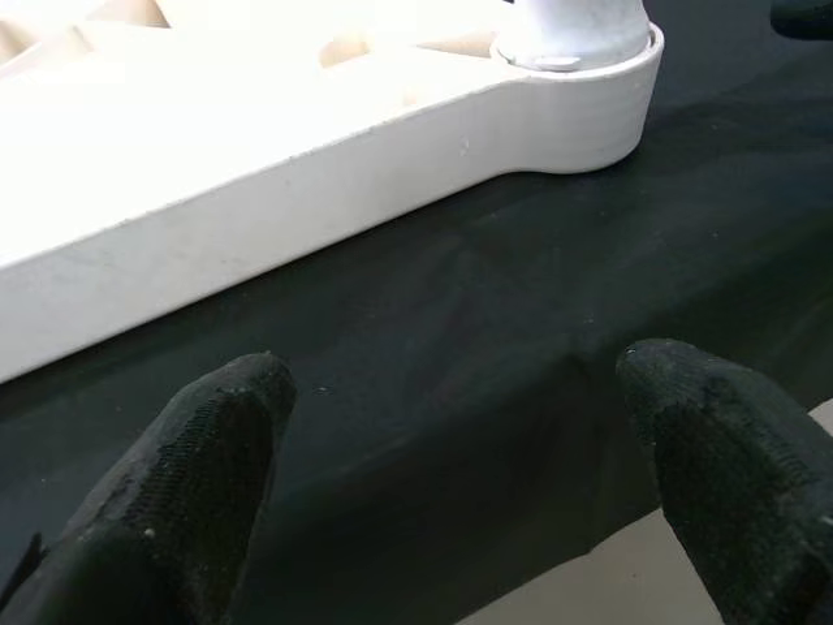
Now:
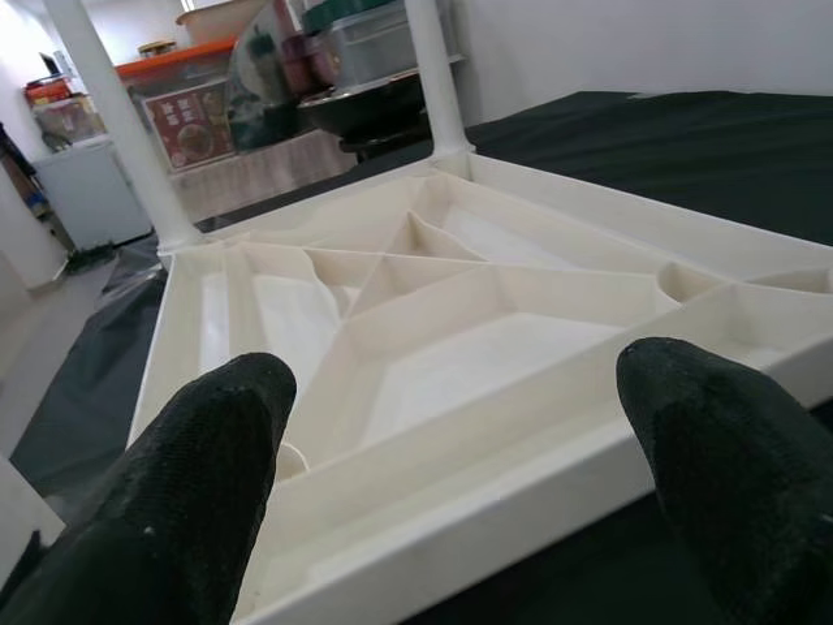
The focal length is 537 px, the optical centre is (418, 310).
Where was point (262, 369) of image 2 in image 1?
on the gripper
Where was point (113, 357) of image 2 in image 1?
out of view
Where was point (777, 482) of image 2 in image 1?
on the gripper
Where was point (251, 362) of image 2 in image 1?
on the gripper
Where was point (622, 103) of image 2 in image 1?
out of view
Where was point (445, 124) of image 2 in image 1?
out of view
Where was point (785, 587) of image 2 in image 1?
on the gripper
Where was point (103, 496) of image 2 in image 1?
on the gripper
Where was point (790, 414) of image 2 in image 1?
on the gripper
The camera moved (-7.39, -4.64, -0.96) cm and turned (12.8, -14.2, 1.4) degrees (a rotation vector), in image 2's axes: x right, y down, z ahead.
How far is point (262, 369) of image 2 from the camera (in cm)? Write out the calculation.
Match in image 1: it moves with the camera, so can't triangulate
Depth by eye ≈ 9.4 cm
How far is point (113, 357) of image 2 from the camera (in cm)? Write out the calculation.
Match in image 1: out of view, so can't triangulate
Depth by eye ≈ 47.5 cm
